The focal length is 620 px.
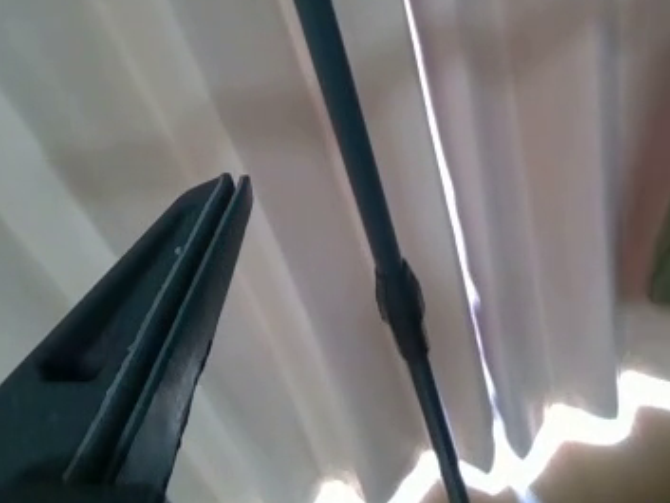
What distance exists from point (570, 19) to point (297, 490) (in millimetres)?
789

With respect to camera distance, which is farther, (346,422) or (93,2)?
(346,422)

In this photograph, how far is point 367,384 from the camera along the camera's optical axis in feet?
2.791

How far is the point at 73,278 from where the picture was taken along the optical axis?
0.685 metres

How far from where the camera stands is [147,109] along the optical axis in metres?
0.571

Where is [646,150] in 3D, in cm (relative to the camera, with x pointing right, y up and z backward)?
(36.3, 11.8, -67.5)

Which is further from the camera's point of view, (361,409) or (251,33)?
(361,409)

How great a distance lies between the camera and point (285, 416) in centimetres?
87.5

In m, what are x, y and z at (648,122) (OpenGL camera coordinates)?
(0.352, 0.146, -0.649)

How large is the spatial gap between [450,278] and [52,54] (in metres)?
0.477

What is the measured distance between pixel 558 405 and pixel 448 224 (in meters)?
0.469

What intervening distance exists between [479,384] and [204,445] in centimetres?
39.4

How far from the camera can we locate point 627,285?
2.693 feet

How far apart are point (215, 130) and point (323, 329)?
0.293 m

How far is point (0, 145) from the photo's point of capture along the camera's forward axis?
1.900ft

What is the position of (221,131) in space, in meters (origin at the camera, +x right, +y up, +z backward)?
(-0.104, 0.112, -0.590)

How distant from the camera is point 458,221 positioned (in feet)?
2.310

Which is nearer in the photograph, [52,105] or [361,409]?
[52,105]

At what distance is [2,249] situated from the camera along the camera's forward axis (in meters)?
0.650

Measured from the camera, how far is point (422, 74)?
0.581 metres

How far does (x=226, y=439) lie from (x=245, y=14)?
1.937 ft
